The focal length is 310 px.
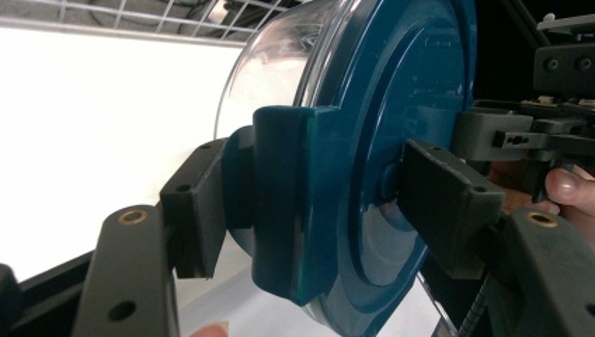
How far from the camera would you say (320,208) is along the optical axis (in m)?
0.08

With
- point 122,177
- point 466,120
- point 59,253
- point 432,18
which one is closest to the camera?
point 432,18

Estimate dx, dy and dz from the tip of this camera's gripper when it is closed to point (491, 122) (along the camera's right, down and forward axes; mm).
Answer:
(93, -19, 45)

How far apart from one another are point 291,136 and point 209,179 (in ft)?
0.09

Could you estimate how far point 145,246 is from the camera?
0.206 ft

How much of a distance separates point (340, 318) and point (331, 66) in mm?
87

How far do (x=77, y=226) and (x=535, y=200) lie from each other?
0.37 m

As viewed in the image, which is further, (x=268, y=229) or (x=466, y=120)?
(x=466, y=120)

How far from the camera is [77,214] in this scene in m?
0.28

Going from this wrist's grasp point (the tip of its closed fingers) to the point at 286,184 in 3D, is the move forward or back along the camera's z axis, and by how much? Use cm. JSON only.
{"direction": "back", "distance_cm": 2.6}

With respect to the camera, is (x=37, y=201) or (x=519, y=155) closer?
(x=519, y=155)

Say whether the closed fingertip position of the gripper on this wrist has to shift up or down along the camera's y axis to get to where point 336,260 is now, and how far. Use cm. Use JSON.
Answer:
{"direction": "down", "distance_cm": 3.4}

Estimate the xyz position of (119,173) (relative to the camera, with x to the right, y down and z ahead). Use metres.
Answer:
(-0.189, 0.005, 0.322)

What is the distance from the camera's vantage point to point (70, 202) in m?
0.28

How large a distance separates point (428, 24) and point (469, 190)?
6.8cm

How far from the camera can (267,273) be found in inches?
3.58

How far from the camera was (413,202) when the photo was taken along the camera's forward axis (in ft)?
0.33

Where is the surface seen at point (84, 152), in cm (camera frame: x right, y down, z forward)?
(-21.7, -1.7, 30.8)

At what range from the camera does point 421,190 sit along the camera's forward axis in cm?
9.6

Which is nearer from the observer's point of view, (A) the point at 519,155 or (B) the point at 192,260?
(B) the point at 192,260

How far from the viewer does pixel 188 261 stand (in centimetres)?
8.0

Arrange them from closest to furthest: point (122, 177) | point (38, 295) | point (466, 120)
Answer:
1. point (38, 295)
2. point (466, 120)
3. point (122, 177)

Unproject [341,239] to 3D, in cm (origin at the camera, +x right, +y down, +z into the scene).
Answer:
(1.4, 2.3, 9.9)

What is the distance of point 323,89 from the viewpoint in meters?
0.08

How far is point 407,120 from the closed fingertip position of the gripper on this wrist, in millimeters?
39

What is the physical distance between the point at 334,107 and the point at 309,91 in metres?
0.01

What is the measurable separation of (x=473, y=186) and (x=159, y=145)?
0.36 metres
